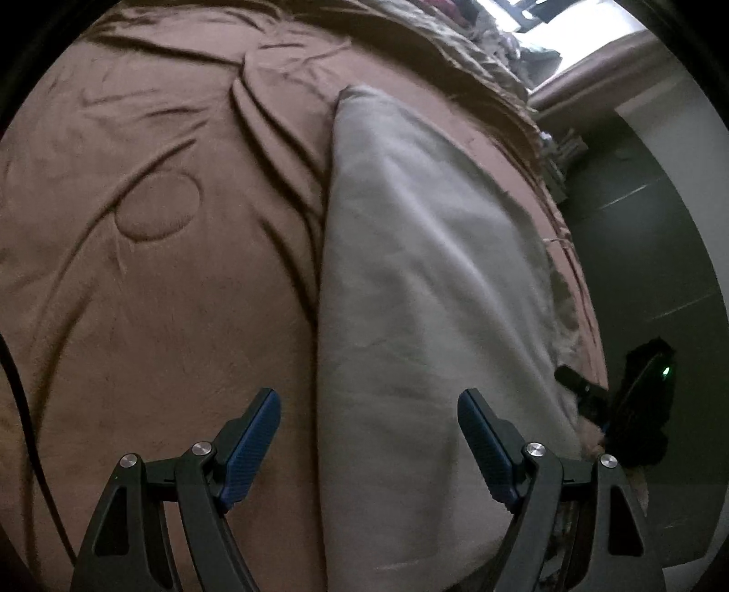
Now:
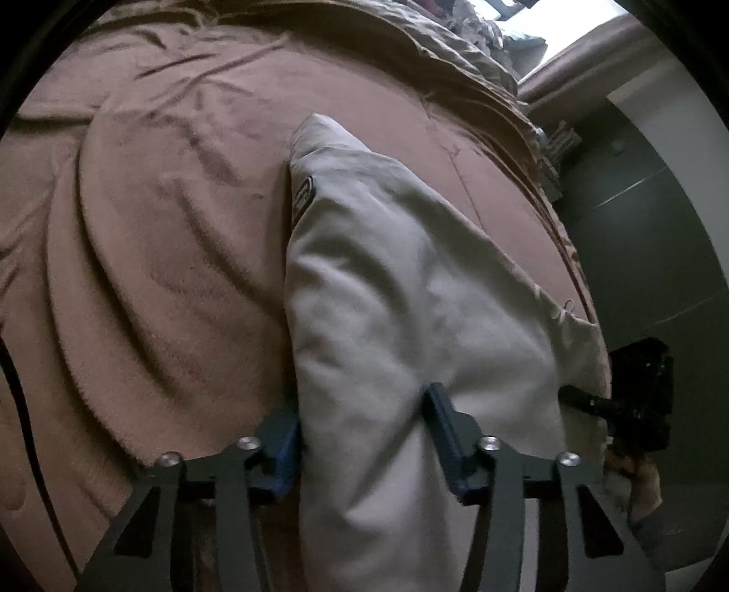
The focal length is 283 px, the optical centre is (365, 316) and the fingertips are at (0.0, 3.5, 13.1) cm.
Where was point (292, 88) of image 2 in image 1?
[363, 80]
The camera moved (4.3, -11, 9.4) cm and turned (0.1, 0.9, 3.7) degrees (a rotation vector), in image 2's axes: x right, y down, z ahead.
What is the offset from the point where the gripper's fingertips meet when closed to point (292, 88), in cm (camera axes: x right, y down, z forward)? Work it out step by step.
Same point in image 1: (363, 80)
Lens distortion: too large to triangulate
Depth ≈ 19.5 cm
Right of the camera ≈ -6.9 cm
Down from the camera ≈ -21.5 cm
From the fingertips = (right, down, depth) − fingertips = (-6.9, -21.5, 19.5) − (0.0, 3.5, 13.1) = (-6.9, -25.0, 6.4) cm
Between the fingers? no
